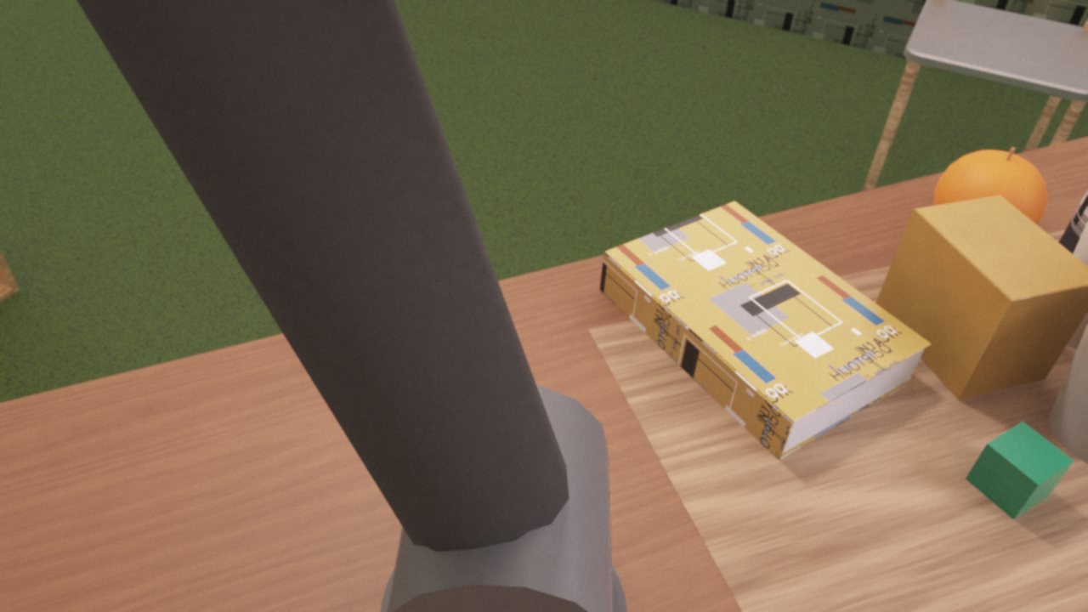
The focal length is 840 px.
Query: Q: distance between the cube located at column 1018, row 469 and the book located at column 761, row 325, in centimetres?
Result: 16.4 cm.
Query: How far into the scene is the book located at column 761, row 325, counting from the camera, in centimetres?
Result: 54.1 cm.
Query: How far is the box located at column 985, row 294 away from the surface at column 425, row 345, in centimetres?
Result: 40.3 cm.
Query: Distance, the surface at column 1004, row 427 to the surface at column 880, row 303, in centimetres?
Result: 11.9 cm.
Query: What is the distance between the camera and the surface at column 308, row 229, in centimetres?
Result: 20.8 cm.
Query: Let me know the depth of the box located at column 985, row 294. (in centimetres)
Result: 50.8 cm.
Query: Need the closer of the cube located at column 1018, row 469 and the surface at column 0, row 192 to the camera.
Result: The cube located at column 1018, row 469.
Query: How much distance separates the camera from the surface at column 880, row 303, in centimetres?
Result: 60.6 cm.
